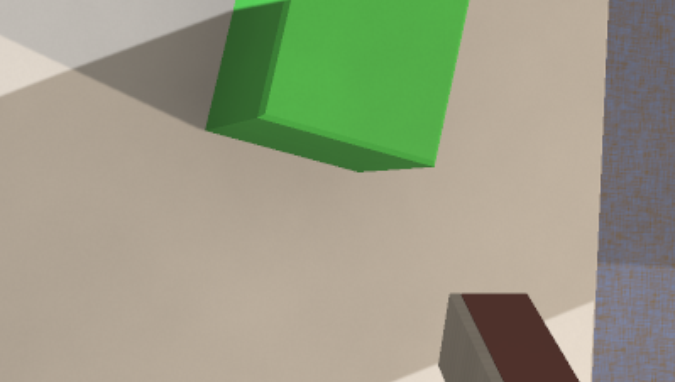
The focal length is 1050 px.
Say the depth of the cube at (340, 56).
25.1 cm

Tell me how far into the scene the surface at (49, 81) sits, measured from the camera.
26.9 cm

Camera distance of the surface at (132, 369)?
27.7 cm

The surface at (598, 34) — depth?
33.6 cm

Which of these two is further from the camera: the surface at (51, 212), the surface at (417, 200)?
the surface at (417, 200)

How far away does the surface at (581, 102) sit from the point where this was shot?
33.4 cm

